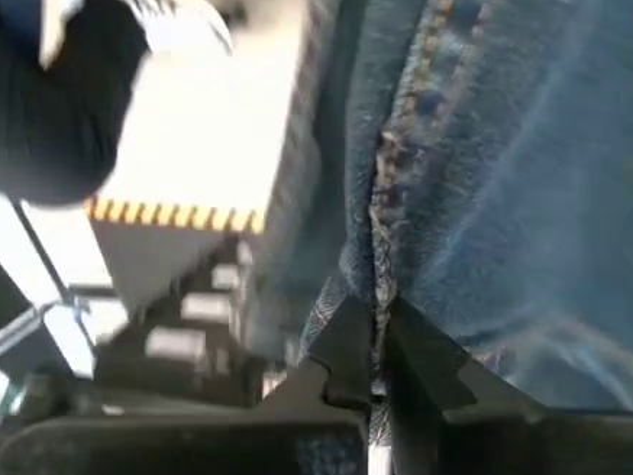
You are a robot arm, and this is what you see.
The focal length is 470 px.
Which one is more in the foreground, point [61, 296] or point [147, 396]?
Point [147, 396].

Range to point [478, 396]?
Approx. 0.061 m.

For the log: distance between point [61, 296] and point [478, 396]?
Approx. 1.801 m.

